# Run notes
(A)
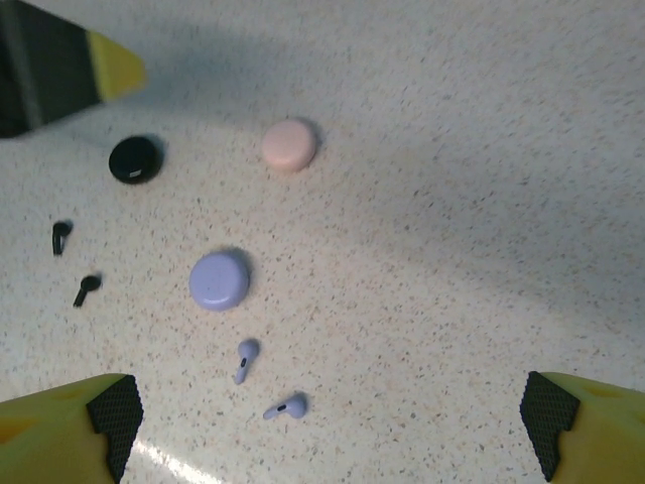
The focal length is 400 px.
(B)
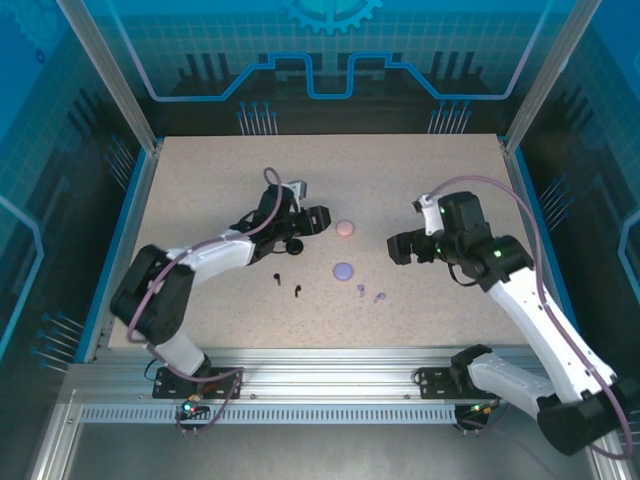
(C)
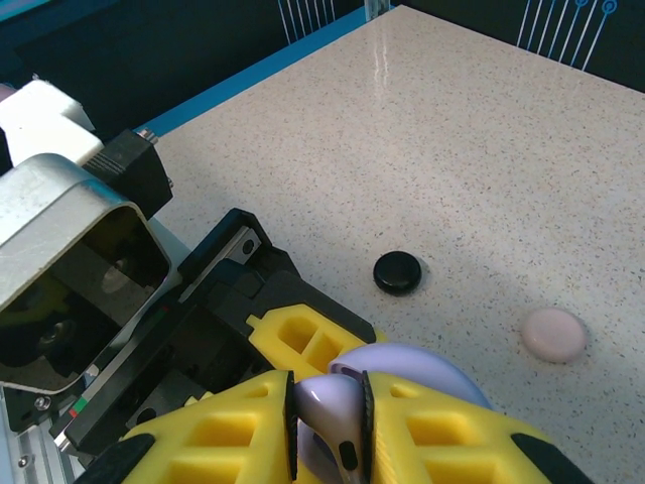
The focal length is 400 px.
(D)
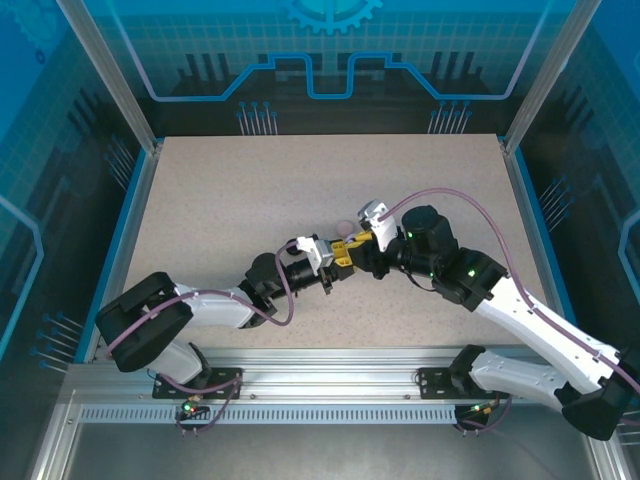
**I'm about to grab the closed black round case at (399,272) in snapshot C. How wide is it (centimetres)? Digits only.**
4.8

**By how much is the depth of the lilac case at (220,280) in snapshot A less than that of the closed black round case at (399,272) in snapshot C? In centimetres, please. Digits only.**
8.1

